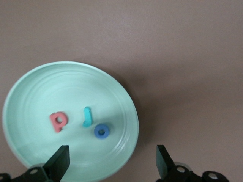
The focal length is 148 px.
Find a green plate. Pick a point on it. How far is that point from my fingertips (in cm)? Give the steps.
Where the fingertips would meet: at (113, 148), depth ≈ 16.4 cm
Green plate: at (30, 87), depth ≈ 21.1 cm
Ahead = object depth - fingertip depth = 21.1 - 16.4 = 4.7 cm
Right of the fingertips ≈ -12.3 cm
Down from the fingertips ≈ -6.9 cm
Straight-line distance = √(ahead² + right² + down²) = √(4.7² + (-12.3)² + (-6.9)²) = 14.9 cm
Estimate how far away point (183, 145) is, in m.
0.254
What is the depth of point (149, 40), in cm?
21.4
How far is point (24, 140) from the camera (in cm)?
22.8
